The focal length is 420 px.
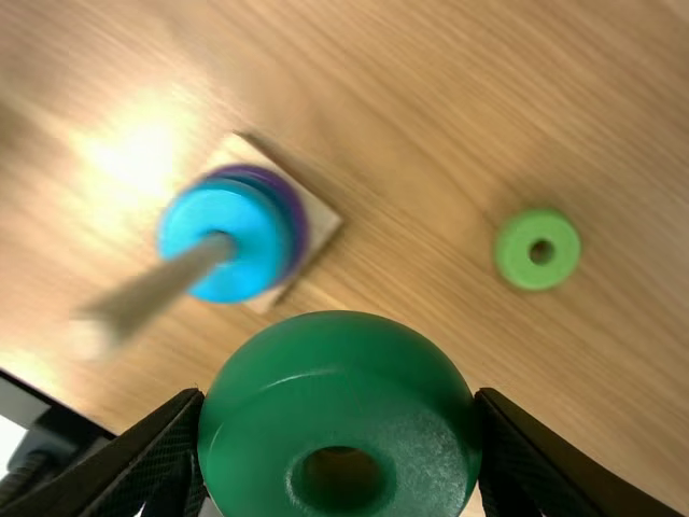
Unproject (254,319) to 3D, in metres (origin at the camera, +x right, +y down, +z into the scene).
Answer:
(-0.059, 0.042, 0.297)

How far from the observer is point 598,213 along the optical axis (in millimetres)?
277

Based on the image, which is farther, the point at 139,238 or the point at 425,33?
the point at 139,238

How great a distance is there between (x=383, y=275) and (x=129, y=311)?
0.198m

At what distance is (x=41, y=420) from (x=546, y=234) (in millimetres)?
393

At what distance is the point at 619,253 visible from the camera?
284 millimetres

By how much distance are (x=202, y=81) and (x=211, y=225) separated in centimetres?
11.3

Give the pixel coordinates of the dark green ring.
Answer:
[335,377]

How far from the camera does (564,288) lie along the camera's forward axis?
0.290m

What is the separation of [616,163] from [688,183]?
5.1 centimetres

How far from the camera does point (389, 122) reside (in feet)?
0.864

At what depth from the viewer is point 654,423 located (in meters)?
0.318

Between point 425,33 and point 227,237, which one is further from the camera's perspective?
point 425,33

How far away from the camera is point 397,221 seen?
0.279m

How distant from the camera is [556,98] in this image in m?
0.259

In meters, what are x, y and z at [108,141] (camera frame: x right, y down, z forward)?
(-0.148, -0.077, 0.267)

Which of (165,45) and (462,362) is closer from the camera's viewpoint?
(165,45)

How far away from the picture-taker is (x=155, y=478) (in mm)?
74
